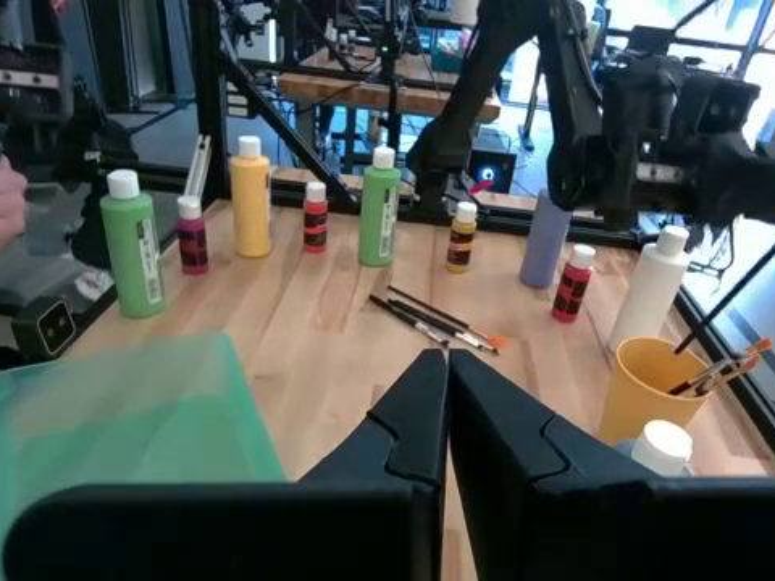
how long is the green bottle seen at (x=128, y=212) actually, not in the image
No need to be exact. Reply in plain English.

That's around 16 cm.

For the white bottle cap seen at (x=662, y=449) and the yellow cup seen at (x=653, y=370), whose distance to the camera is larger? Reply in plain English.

I'd go with the yellow cup.

